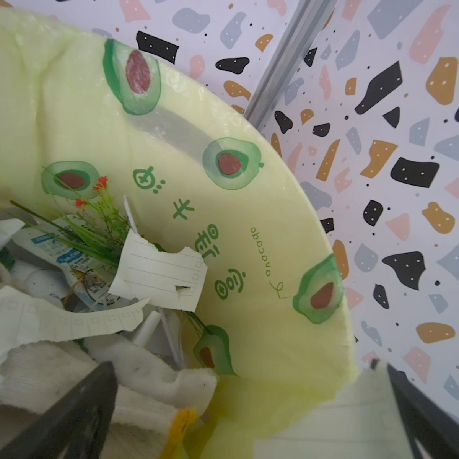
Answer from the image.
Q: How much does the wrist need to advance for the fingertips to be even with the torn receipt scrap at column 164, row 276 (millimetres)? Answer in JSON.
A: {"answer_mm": 108}
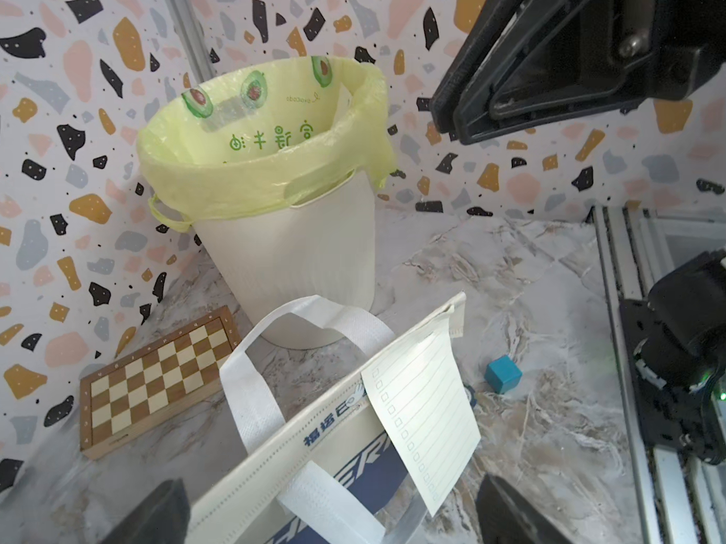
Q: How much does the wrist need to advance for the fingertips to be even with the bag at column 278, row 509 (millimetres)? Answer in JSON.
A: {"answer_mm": 66}
